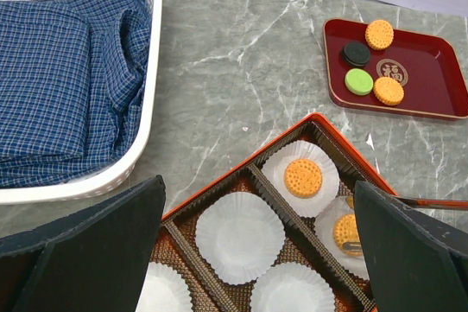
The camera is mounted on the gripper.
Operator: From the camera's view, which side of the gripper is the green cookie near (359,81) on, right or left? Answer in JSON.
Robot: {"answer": "right"}
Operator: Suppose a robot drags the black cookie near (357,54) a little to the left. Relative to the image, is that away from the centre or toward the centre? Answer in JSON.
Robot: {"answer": "toward the centre"}
